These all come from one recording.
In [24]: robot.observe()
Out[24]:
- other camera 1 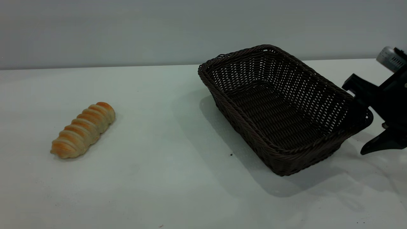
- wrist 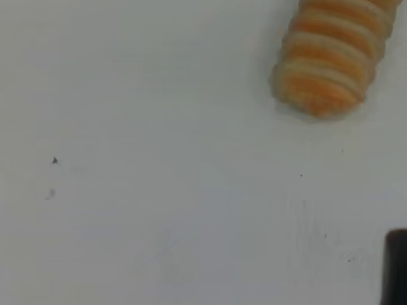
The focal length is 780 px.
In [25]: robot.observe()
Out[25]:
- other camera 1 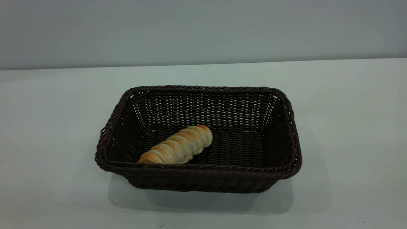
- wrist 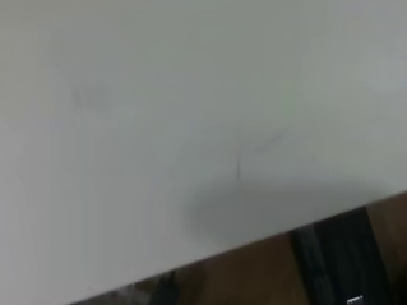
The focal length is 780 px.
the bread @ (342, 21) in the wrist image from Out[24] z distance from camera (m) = 0.50
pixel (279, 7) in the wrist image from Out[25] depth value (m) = 0.40
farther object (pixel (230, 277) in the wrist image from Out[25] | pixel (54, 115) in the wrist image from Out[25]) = pixel (230, 277) in the wrist image from Out[25]
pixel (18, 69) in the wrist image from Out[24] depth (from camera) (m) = 0.53
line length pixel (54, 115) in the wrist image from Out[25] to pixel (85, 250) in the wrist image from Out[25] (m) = 0.07
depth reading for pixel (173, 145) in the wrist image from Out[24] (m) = 0.51
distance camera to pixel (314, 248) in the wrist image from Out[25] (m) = 1.25
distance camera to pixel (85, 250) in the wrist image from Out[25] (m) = 0.41
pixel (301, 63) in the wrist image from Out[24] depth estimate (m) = 0.49
